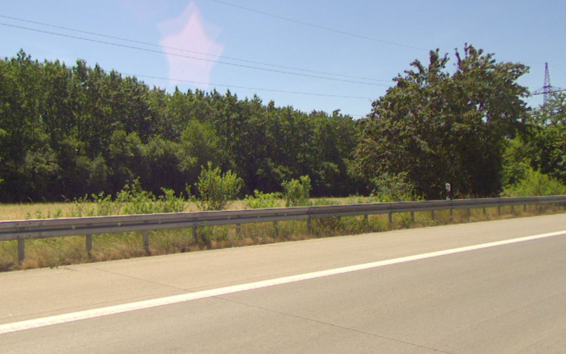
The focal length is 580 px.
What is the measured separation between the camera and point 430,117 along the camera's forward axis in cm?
3069

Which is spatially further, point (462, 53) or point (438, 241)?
point (462, 53)

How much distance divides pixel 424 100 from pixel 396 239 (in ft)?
58.9

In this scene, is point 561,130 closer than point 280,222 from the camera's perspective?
No

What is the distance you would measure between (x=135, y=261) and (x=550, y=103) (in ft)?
162

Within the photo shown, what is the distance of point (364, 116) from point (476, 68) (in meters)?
6.63

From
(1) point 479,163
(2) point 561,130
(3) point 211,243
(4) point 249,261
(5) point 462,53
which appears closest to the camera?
(4) point 249,261

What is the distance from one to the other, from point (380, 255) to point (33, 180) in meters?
64.2

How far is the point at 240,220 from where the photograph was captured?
43.1 feet

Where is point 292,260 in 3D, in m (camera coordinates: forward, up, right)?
(10.28, -1.39, 0.13)

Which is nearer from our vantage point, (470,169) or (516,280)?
(516,280)

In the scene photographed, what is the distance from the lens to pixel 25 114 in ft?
234

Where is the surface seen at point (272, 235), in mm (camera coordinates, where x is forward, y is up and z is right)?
(13355, -1281, -272)

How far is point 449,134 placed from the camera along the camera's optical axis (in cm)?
3039

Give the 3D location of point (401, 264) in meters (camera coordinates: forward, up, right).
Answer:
(10.24, -1.40, 1.92)

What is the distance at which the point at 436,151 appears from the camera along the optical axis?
30.8m

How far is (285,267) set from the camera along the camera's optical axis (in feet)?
30.7

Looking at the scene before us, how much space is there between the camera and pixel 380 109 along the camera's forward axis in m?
34.0

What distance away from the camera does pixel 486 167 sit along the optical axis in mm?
32735

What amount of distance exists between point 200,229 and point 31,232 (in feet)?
12.9

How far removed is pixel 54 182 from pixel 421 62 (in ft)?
176

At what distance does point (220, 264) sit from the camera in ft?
30.9

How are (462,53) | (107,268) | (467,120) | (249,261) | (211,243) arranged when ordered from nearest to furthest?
(107,268), (249,261), (211,243), (467,120), (462,53)
